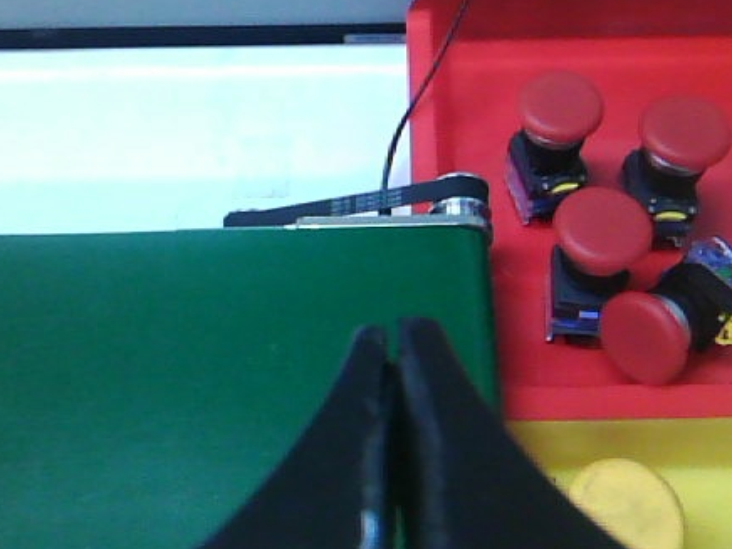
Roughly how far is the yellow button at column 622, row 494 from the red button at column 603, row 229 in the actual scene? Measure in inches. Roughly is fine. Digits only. 4
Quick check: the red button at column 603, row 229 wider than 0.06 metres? No
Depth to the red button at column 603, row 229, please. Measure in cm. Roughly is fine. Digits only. 32
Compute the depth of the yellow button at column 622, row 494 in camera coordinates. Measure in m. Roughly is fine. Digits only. 0.26
